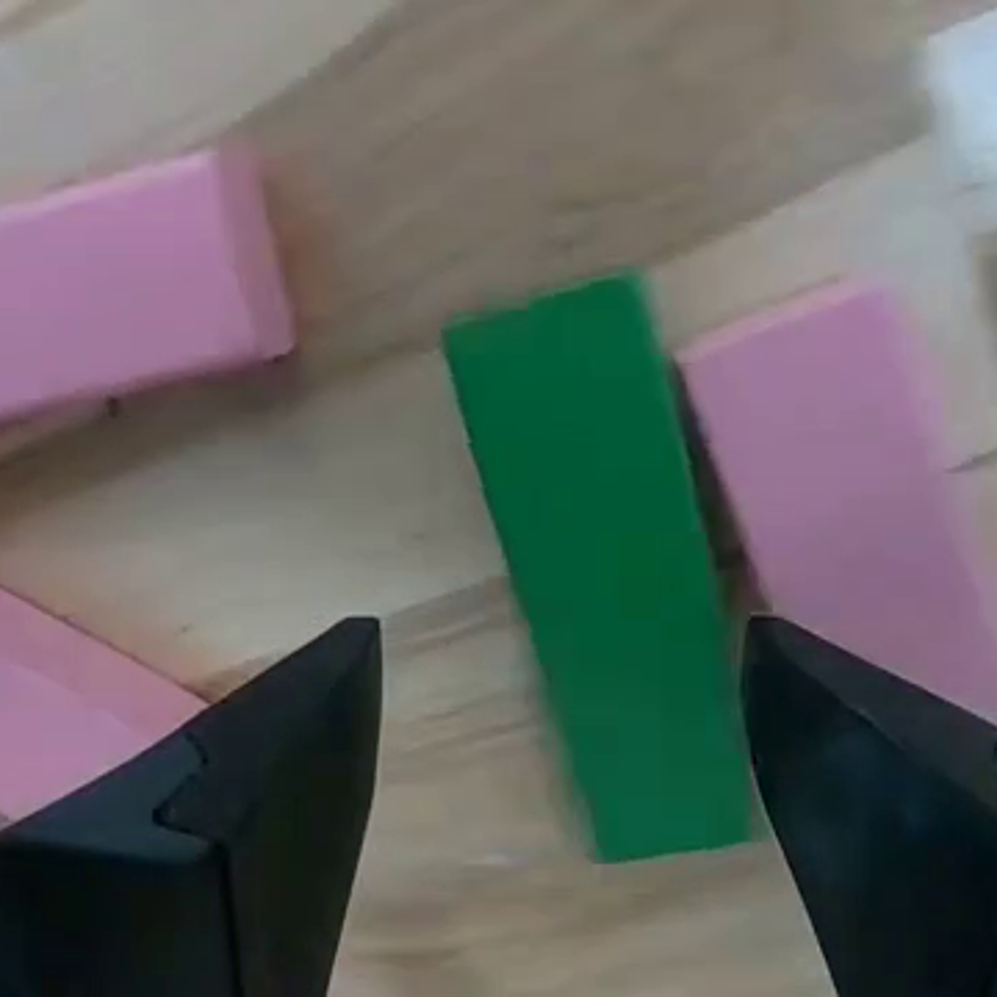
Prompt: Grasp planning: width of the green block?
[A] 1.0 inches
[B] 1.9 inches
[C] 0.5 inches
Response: [A]

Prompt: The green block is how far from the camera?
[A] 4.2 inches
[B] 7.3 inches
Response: [A]

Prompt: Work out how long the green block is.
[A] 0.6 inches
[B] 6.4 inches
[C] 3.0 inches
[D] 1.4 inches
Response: [C]

